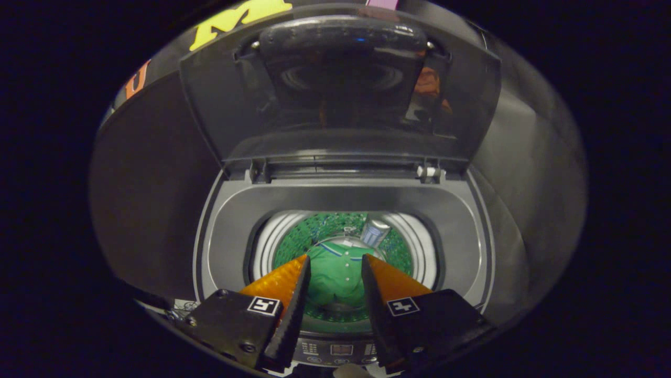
Prompt: How much distance separates the camera from the point at 250,297, in millimeters? Digits only.
Response: 62

Prompt: Who's farther from the camera here, the point at 380,67 or the small square black-and-white marker tag seen at 263,305?
Response: point at 380,67

Prompt: How much is the distance from the small square black-and-white marker tag seen at 263,305 to the point at 380,67, in millimeters? Digits only.
Response: 218

